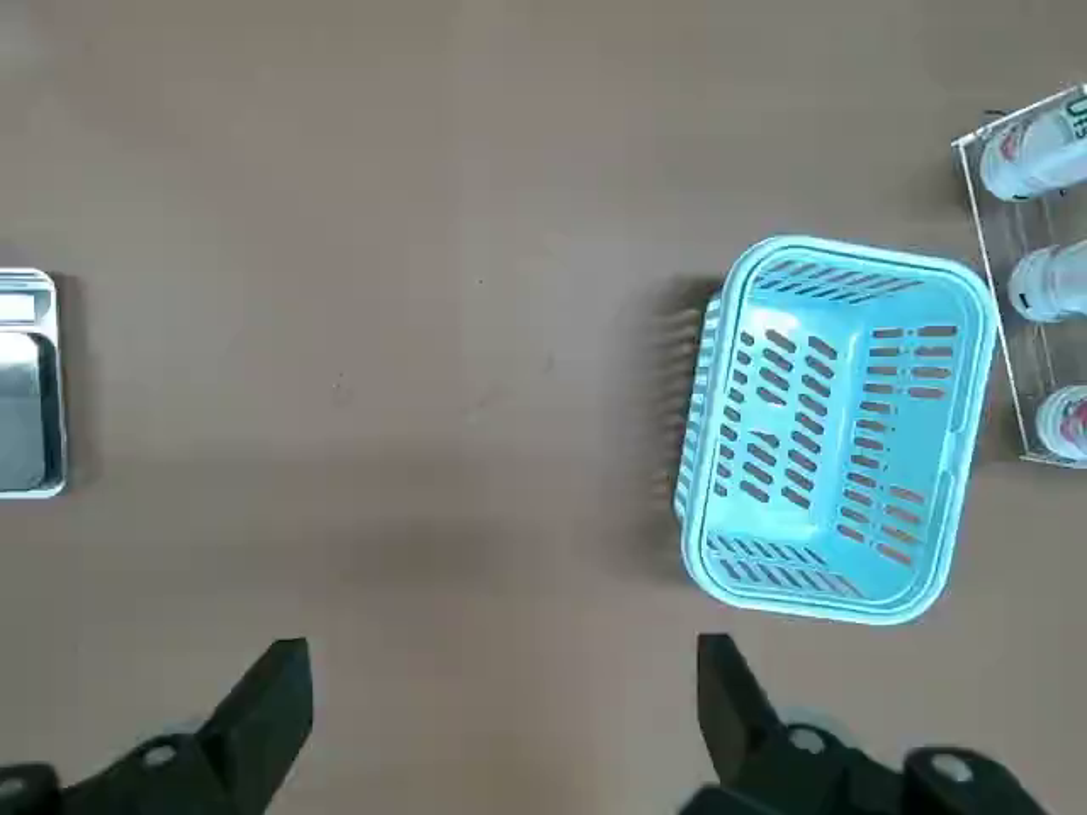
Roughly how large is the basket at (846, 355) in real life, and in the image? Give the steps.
Physical size ≈ 27.2 cm
Opposite edges: (801, 613), (863, 246)
Size in the image = √((863 - 801)² + (613 - 246)²) = 372 px
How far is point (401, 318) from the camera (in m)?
0.610
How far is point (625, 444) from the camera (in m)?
0.623
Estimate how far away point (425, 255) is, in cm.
60.7
